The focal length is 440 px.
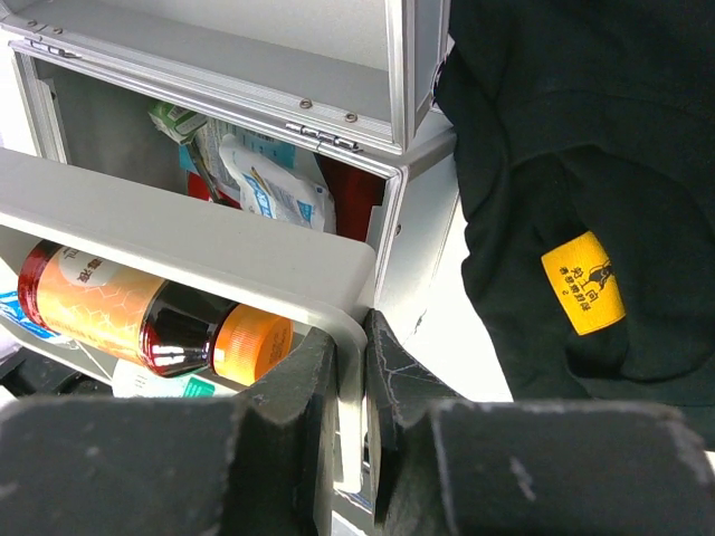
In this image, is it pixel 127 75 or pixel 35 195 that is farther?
pixel 127 75

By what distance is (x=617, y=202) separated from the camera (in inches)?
7.93

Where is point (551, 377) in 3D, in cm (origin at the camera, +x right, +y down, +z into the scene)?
(12.6, 7.1, 28.2)

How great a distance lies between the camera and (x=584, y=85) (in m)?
0.193

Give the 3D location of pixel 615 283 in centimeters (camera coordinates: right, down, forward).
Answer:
(12.5, 0.7, 21.0)

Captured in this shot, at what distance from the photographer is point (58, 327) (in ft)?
0.518

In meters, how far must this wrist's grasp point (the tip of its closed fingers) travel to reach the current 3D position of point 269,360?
0.032

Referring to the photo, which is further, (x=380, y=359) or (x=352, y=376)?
(x=352, y=376)

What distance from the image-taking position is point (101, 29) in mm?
235

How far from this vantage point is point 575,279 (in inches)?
8.60

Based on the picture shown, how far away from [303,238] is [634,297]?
0.545 ft

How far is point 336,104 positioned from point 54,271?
12.6cm

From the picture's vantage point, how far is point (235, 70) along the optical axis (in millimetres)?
206

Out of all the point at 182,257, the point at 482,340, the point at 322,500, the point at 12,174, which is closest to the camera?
the point at 322,500

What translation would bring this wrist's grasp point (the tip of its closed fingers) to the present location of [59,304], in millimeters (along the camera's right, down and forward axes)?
(-103, -5, 3)

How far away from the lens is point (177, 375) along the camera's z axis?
15.3 cm

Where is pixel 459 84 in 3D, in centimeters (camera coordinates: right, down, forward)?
(5.1, -9.3, 21.7)

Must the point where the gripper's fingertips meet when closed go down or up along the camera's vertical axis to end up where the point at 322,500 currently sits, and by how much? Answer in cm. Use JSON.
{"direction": "down", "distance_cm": 2.9}

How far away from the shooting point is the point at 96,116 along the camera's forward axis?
0.295 meters

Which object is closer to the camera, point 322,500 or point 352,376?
point 322,500

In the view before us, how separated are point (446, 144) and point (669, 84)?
3.74 inches

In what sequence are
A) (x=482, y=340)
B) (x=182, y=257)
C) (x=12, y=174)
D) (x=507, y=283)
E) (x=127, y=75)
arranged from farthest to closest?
(x=482, y=340), (x=507, y=283), (x=127, y=75), (x=12, y=174), (x=182, y=257)

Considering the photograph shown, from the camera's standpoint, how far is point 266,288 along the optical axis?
0.386 feet

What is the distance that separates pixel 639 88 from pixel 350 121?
126 mm

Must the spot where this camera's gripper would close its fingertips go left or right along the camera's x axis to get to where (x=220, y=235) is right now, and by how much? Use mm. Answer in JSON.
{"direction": "left", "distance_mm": 39}

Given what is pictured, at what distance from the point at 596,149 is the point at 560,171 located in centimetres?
1.8

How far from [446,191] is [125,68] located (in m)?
0.179
